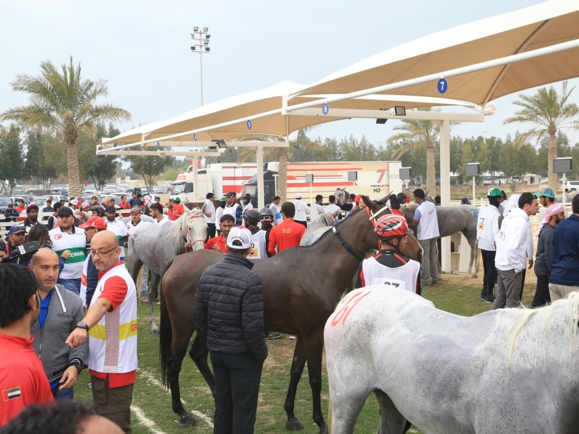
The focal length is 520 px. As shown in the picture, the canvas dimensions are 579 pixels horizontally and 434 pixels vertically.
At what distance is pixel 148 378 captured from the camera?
21.9ft

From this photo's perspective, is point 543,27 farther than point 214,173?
No

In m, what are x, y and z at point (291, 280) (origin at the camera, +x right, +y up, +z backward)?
(0.02, -0.63, -5.15)

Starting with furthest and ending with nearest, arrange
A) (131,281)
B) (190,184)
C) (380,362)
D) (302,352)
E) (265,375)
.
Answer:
1. (190,184)
2. (265,375)
3. (302,352)
4. (131,281)
5. (380,362)

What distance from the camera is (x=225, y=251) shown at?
25.8 ft

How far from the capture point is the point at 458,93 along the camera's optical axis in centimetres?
1148

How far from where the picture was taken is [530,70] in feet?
34.2

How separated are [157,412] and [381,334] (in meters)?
3.52

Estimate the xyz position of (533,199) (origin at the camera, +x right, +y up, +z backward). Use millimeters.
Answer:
(3613, 265, -7675)

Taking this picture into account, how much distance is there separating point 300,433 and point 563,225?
12.7ft

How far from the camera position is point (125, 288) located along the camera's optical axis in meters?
3.57

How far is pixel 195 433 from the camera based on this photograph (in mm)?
5045

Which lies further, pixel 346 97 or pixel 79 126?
pixel 79 126

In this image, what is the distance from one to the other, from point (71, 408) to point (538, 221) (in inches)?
824

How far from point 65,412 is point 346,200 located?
19.1 m

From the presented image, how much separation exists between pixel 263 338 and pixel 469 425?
1730 mm

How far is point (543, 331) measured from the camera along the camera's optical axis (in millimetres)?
2438

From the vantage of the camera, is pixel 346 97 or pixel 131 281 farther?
pixel 346 97

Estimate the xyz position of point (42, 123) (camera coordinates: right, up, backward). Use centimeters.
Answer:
(-1300, 493, -2739)

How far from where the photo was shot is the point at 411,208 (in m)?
12.5

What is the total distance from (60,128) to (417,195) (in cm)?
2279

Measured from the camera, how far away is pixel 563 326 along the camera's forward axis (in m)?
2.38

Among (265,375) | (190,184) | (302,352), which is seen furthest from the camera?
(190,184)
